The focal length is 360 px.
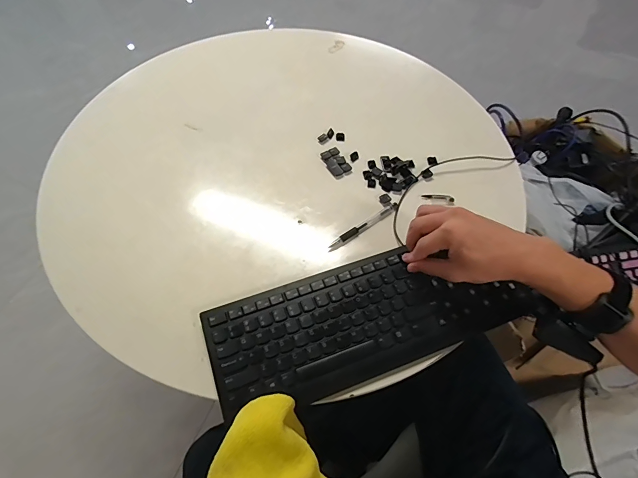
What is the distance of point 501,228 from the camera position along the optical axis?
43.5 cm

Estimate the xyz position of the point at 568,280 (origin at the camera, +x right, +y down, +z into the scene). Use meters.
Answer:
(0.272, 0.045, 0.391)

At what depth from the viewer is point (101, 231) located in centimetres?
54.0

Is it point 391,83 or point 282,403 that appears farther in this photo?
point 391,83

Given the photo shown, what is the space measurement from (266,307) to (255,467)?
0.596 ft

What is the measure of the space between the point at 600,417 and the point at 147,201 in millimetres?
1058

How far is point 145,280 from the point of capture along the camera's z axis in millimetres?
492

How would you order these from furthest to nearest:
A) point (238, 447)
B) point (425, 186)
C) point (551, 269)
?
point (425, 186) → point (551, 269) → point (238, 447)

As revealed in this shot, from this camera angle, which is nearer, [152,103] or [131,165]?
[131,165]

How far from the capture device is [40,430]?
40.74 inches

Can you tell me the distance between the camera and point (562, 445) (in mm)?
820

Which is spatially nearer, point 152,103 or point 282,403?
point 282,403

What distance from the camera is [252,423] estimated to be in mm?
328

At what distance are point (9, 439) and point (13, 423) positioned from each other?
0.043 meters

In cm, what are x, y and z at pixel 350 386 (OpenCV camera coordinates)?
(3.8, 17.5, 42.5)

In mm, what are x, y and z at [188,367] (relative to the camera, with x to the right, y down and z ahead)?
(-157, 155, 432)

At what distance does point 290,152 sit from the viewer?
611mm

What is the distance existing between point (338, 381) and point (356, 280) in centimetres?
12.8

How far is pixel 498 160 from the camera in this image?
61.6cm

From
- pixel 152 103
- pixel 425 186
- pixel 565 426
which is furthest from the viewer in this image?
pixel 565 426

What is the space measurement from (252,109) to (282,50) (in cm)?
20.3

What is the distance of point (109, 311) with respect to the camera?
457 millimetres

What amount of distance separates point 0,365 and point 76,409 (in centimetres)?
26.0
